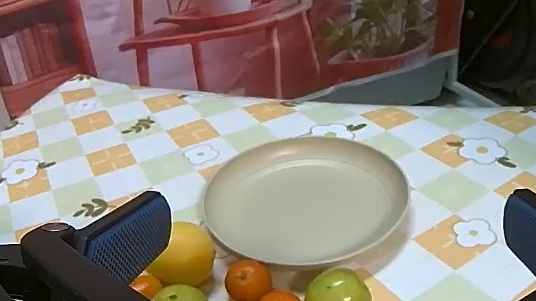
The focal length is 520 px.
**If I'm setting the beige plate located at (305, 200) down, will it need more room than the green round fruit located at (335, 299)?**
yes

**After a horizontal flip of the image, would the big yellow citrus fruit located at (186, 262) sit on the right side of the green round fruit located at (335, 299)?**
yes

